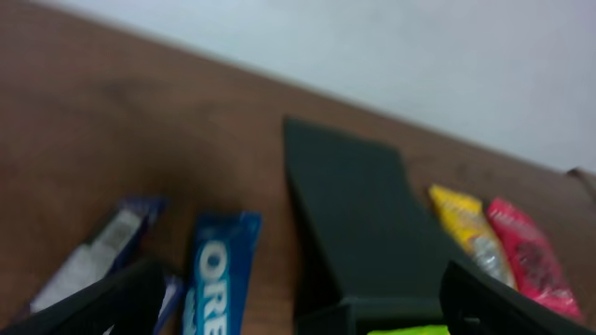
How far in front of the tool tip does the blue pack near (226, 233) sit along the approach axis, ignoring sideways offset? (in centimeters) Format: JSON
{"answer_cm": 12.0}
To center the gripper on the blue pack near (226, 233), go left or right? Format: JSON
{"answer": "left"}
